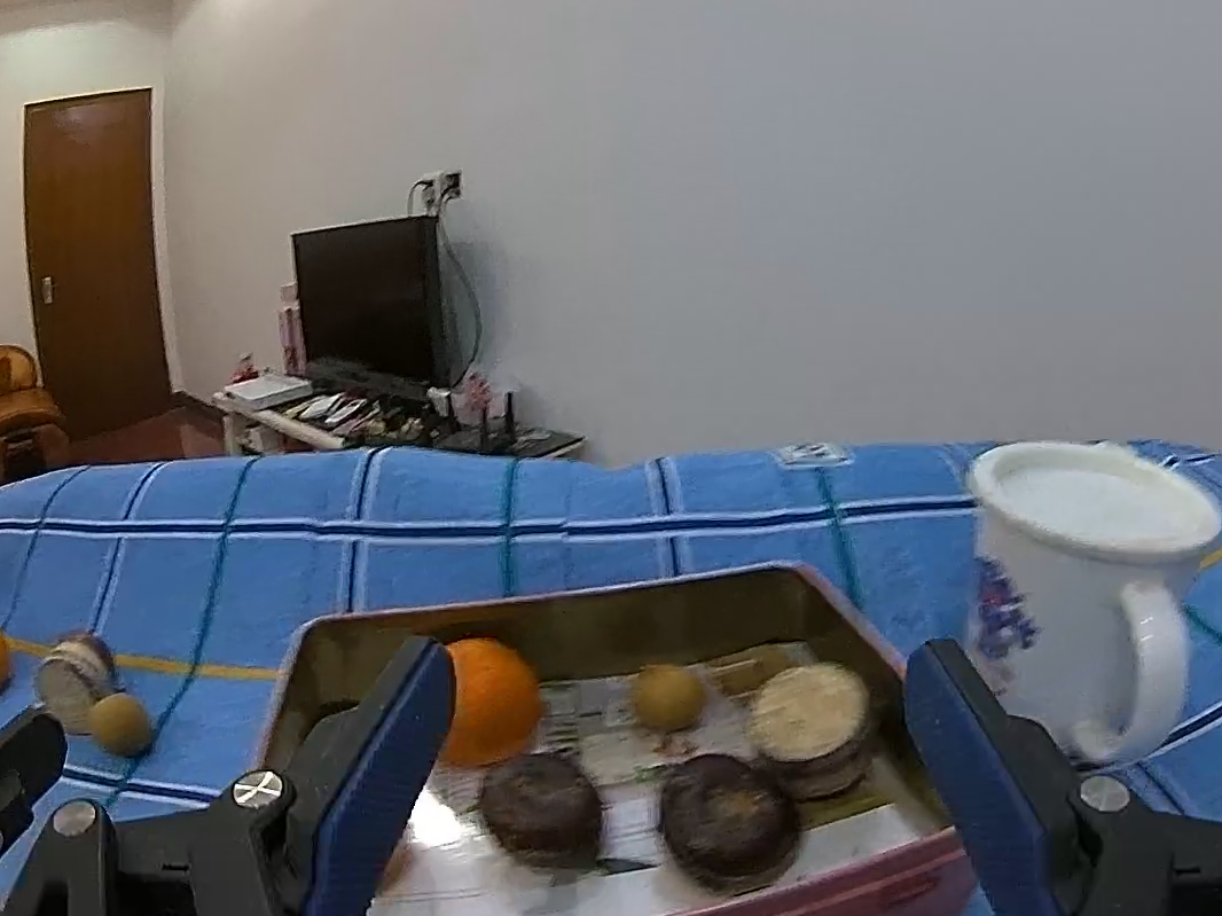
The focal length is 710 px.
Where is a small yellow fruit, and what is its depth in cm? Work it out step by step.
Pixel: (665, 696)
Endpoints: (631, 698), (705, 698)
Size in the image = 705 - 631 = 74 px
Real size ≈ 2.7 cm
Depth = focal length · real size / size in the image = 710 · 2.7 / 74 = 25.9 cm
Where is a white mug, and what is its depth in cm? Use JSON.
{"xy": [1091, 546], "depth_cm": 18.7}
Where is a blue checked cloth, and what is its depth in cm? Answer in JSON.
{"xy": [219, 581], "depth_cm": 29.7}
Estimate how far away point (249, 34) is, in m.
2.267
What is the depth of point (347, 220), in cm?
205.3
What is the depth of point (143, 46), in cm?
286.9
